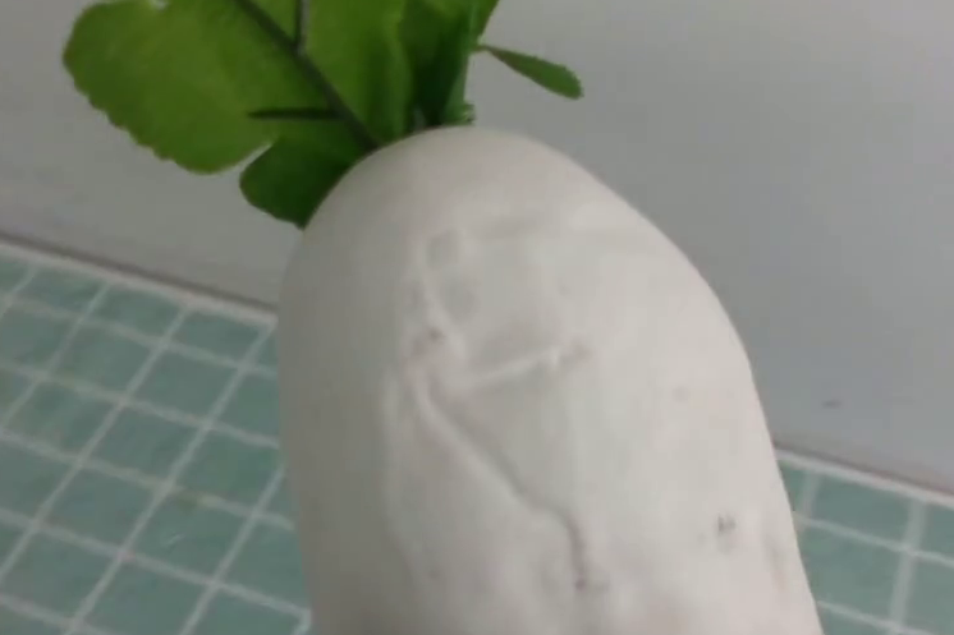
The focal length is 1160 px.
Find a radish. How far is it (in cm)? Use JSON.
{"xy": [521, 415], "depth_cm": 9.6}
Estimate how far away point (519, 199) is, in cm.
10.8
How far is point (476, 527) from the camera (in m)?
0.094
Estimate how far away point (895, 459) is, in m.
0.532
